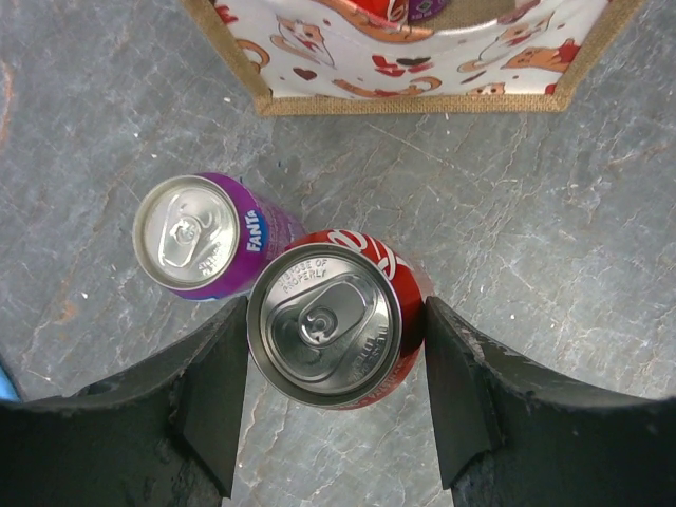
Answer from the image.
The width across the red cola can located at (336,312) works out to 6.1 cm.
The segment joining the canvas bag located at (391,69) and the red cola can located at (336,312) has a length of 13.2 cm.
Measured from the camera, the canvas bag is 20.3 cm away.
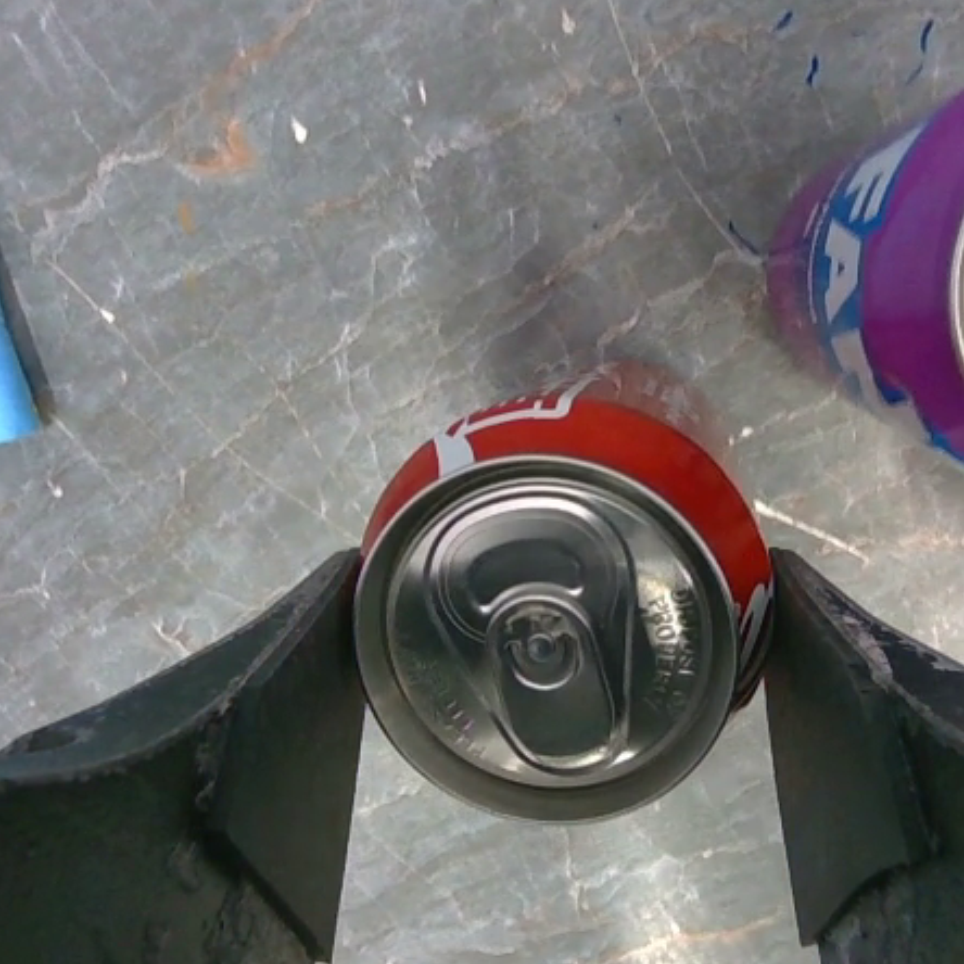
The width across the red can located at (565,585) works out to 6.0 cm.
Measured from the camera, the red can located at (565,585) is 11.4 cm away.
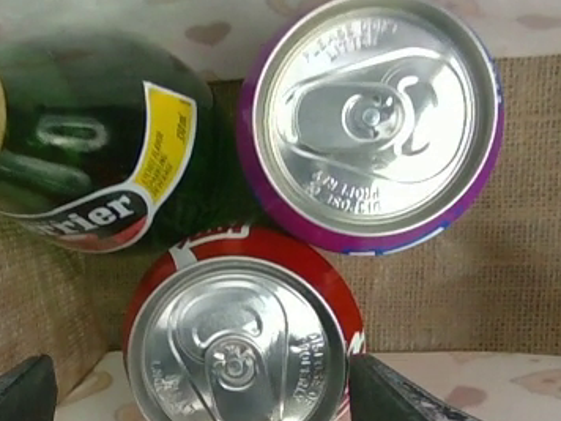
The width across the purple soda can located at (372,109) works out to 6.0 cm.
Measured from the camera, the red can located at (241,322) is 14.7 cm away.
